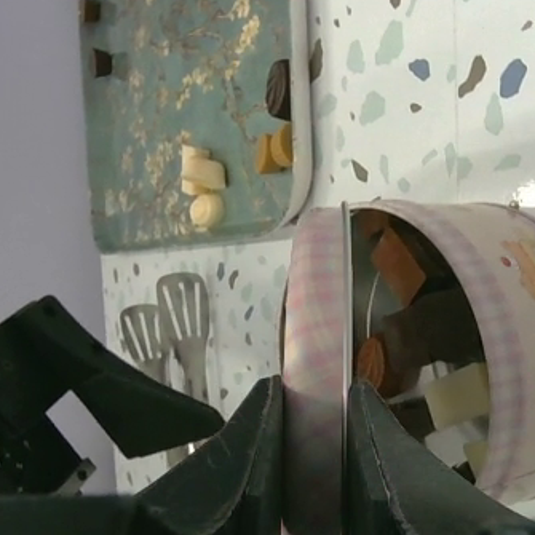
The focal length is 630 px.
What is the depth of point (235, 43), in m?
0.43
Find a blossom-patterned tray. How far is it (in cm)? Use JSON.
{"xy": [194, 27], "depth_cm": 48.6}
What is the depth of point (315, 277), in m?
0.14
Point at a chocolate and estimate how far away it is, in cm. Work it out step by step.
Location: (280, 83)
Opposite edges: (277, 61), (277, 118)
Size in pixels = 118 − 61 = 57 px
Real size ≈ 3.3 cm
Depth = focal length × real size / size in pixels = 630 × 3.3 / 57 = 36.5 cm
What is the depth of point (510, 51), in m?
0.26
